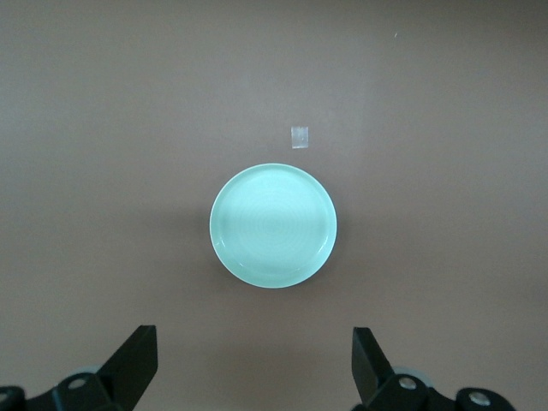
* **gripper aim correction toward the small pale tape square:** Right: 4 centimetres, up: 14 centimetres
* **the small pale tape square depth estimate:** 48 centimetres
